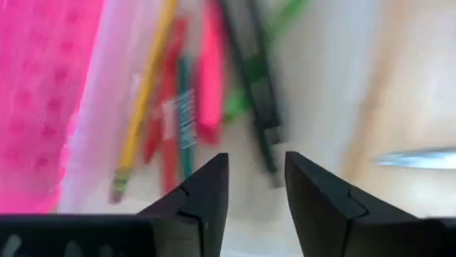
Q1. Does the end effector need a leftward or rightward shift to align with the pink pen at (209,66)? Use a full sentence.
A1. To center on the pink pen at (209,66), the arm must translate left.

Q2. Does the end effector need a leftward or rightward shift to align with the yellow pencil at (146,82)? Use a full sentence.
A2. To center on the yellow pencil at (146,82), the arm must translate left.

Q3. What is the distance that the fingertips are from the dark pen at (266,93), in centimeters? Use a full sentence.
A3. The gap from the gripper tips to the dark pen at (266,93) is around 5 centimeters.

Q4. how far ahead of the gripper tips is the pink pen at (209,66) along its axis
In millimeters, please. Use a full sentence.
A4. Depth-wise, along the approach, the pink pen at (209,66) lies in front of the fingers by 55 millimeters.

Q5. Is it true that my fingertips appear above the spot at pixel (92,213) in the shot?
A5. Yes.

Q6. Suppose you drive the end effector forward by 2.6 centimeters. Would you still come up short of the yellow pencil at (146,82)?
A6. Yes.

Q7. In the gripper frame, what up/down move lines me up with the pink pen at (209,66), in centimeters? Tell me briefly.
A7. Go 3 centimeters up.

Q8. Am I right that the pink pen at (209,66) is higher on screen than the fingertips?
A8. Yes.

